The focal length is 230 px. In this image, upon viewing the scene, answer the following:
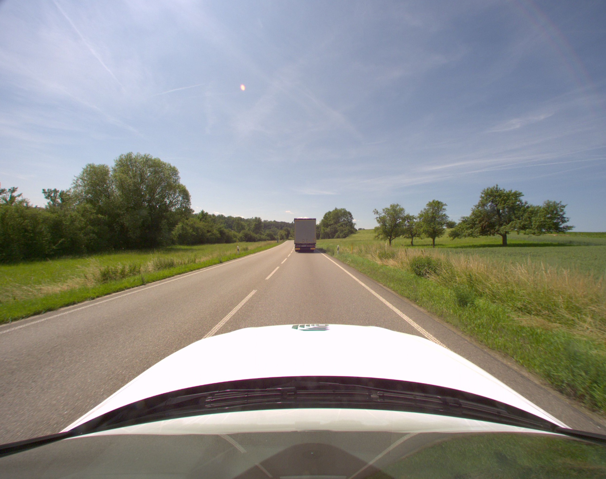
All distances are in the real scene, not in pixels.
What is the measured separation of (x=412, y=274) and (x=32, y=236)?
29660 mm

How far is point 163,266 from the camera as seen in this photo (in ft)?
40.8

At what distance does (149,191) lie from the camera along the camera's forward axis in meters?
35.1

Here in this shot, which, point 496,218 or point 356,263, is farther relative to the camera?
point 496,218

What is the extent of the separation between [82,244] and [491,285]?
125 feet

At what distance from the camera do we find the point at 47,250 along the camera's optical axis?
21324mm

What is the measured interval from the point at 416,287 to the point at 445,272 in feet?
5.50

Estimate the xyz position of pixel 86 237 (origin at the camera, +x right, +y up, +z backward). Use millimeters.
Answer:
(-24897, 39, -25552)

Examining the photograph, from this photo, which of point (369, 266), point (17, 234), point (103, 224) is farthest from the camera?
point (103, 224)

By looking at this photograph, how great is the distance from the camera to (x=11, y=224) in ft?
63.9

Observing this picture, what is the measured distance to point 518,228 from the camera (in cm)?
2422

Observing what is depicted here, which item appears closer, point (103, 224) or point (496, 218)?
point (496, 218)

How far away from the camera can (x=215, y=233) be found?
7459cm

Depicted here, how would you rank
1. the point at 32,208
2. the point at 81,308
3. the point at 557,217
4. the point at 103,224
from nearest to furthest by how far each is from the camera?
the point at 81,308, the point at 32,208, the point at 557,217, the point at 103,224

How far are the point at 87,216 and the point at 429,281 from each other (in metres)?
34.8

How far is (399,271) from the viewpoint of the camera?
31.9 ft

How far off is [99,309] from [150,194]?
38123mm

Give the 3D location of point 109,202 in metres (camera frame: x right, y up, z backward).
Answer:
(-25.20, 4.45, -28.90)

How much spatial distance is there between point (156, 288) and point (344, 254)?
1393cm

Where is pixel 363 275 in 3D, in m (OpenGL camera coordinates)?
(2.37, -1.54, -9.52)

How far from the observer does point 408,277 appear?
26.0 feet

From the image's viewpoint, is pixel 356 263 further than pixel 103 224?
No

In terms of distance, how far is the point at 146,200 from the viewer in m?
35.9
